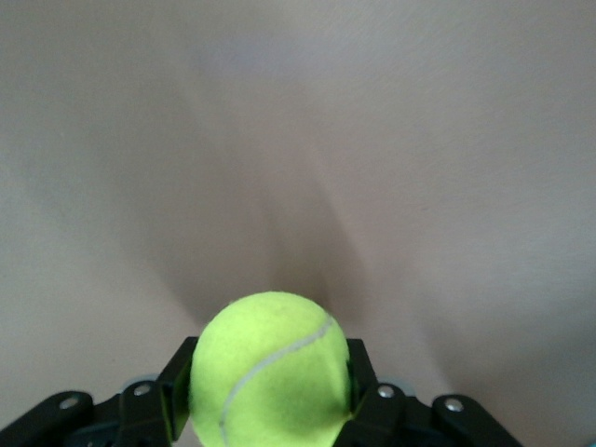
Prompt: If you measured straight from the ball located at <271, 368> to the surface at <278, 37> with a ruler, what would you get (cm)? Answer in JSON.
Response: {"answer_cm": 13.3}

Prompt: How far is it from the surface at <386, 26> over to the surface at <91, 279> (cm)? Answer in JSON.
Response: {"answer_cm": 19.2}

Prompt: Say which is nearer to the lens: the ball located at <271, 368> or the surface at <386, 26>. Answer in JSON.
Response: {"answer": "ball located at <271, 368>"}

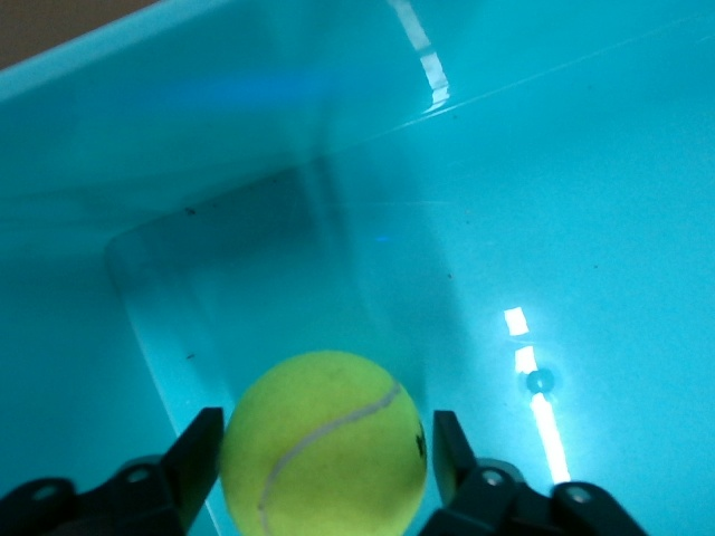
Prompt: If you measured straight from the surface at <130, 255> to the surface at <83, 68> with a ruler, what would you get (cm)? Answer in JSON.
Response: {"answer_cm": 12.0}

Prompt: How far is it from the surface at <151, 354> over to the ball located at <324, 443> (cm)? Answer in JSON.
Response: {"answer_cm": 10.2}

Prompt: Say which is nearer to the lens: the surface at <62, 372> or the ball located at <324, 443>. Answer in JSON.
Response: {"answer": "ball located at <324, 443>"}

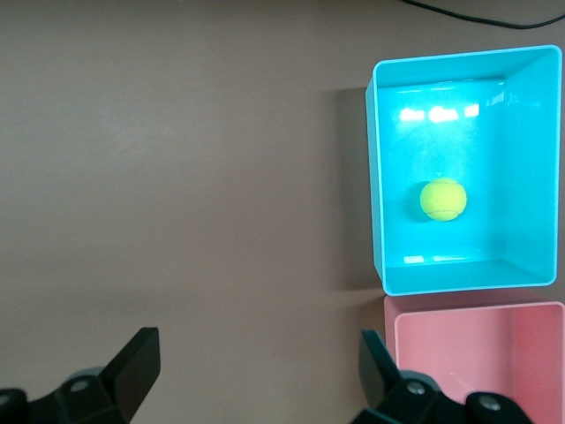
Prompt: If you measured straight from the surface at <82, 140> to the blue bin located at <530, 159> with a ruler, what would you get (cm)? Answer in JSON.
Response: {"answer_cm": 70.1}

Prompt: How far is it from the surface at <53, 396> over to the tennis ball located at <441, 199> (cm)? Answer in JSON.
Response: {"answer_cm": 51.3}

